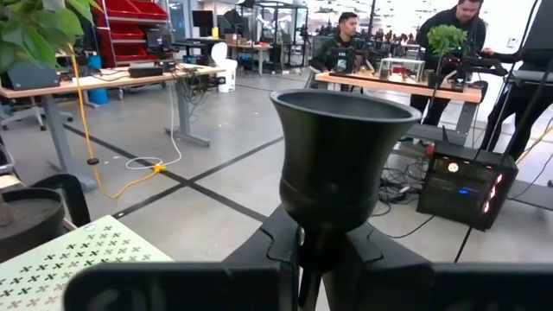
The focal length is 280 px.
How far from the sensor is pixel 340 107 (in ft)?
0.295

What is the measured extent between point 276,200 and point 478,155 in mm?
1353

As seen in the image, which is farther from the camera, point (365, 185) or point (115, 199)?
point (115, 199)

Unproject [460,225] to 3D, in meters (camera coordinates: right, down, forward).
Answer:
(1.208, 0.446, 1.847)

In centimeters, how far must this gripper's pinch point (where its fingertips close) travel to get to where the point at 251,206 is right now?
190.5

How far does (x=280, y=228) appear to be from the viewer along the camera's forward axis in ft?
0.247

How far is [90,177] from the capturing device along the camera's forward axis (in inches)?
89.07

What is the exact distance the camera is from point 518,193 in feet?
6.509

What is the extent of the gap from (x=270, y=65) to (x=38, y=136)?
398.4 cm

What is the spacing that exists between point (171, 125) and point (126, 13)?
8.648 feet

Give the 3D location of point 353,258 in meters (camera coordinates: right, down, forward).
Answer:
(0.017, 0.023, 0.063)

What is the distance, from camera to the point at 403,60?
2224mm

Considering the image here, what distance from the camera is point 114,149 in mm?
2777

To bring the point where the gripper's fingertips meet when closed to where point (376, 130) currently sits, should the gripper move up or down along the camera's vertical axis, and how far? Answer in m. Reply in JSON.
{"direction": "up", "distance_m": 0.024}

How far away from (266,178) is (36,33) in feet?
6.868

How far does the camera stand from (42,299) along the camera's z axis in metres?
0.190

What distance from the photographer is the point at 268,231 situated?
2.87 inches

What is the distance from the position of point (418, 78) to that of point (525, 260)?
4.478ft

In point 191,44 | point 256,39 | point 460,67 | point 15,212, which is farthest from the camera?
point 256,39

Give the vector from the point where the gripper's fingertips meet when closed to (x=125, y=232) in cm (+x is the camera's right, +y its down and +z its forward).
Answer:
(-15.3, 5.1, 15.0)

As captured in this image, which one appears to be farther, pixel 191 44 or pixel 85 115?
pixel 191 44

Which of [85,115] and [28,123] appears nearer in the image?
[28,123]

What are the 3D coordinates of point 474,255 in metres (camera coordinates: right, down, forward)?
(1.129, 0.559, 1.594)

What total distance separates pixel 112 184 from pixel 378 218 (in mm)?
2000

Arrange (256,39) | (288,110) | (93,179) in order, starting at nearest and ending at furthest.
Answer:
1. (288,110)
2. (93,179)
3. (256,39)

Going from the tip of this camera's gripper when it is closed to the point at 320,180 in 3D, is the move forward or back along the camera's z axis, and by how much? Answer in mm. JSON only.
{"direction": "back", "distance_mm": 41}

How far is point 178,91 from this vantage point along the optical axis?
9.546 ft
